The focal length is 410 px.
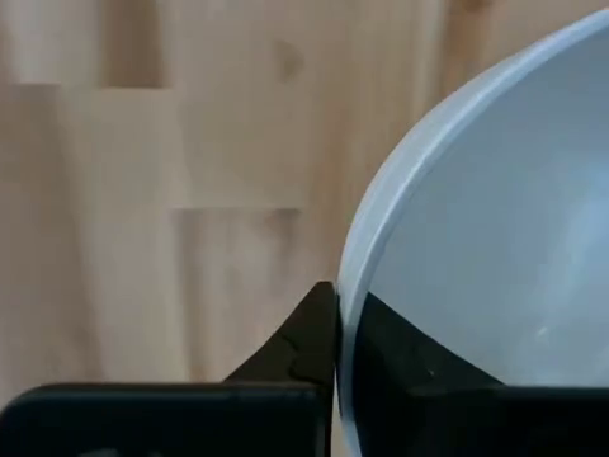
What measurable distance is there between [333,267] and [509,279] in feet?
0.215

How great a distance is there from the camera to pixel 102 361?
0.549ft

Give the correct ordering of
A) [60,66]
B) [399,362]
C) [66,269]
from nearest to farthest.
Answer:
[399,362] → [60,66] → [66,269]

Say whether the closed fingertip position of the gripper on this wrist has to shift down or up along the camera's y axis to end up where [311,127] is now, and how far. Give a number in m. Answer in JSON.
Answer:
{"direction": "up", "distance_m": 0.055}

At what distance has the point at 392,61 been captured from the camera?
5.50 inches

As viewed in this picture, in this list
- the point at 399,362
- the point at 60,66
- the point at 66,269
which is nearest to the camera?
the point at 399,362

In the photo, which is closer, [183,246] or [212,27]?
[212,27]

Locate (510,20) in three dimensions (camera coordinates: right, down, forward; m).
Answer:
(0.071, -0.071, 0.140)

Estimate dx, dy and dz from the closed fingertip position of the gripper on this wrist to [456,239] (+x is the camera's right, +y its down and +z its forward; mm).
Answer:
(33, -17, 9)

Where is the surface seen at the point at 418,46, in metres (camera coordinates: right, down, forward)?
(0.038, -0.062, 0.139)

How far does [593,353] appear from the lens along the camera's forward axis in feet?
0.450

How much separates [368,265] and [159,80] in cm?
9.3

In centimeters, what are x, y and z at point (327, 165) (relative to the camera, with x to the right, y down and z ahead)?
(0.9, -2.3, 15.0)

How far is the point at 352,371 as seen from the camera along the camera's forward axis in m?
0.085

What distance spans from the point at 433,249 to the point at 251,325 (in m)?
0.088

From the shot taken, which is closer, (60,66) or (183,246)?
(60,66)

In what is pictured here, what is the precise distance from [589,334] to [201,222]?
0.461ft

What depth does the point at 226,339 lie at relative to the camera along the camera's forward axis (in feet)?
0.567

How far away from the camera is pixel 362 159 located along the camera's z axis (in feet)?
0.497

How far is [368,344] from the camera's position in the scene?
76 mm

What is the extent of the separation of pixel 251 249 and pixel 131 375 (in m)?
0.077

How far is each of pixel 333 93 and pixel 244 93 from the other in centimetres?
3.0

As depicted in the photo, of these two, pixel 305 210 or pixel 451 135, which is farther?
pixel 305 210

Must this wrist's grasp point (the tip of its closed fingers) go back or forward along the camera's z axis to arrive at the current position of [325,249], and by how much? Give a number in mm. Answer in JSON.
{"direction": "forward", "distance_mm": 54}

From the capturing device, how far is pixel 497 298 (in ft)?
0.429

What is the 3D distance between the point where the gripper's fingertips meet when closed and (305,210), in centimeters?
5.5

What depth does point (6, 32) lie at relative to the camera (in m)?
0.120
